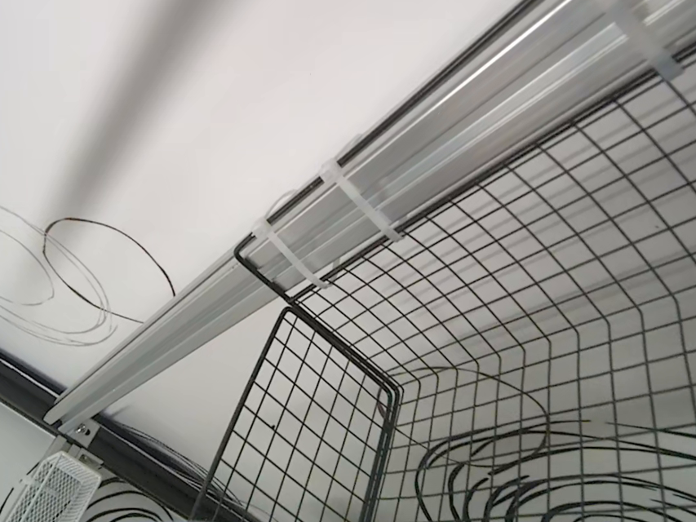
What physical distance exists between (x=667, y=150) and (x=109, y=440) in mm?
625

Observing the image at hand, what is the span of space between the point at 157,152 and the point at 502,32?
0.634ft

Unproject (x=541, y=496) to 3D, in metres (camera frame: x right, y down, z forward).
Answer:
(0.143, 0.168, 0.450)

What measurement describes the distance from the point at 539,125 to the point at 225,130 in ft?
0.490

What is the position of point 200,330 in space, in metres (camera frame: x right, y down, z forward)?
(-0.100, 0.043, 0.354)

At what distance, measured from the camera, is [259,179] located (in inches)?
11.42

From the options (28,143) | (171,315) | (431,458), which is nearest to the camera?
(28,143)

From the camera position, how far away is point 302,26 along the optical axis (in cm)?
22.1

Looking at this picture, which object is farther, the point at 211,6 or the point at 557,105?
the point at 211,6

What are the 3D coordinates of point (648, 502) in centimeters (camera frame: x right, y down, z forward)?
(20.0, 15.3, 41.1)

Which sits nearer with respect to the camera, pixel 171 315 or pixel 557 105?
pixel 557 105

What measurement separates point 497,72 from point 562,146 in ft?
0.183

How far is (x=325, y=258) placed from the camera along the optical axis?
265 mm

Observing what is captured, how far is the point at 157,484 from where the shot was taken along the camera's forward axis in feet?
2.146

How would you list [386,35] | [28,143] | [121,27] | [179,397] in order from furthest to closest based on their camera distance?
1. [179,397]
2. [28,143]
3. [121,27]
4. [386,35]

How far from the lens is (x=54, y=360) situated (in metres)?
0.561

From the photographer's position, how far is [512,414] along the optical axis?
397mm

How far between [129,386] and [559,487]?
1.133 feet

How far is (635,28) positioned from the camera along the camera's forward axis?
0.164 meters

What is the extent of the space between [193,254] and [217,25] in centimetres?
16.4

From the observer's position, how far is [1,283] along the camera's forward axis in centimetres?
46.6

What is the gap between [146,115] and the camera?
0.906 ft

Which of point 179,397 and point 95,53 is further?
point 179,397
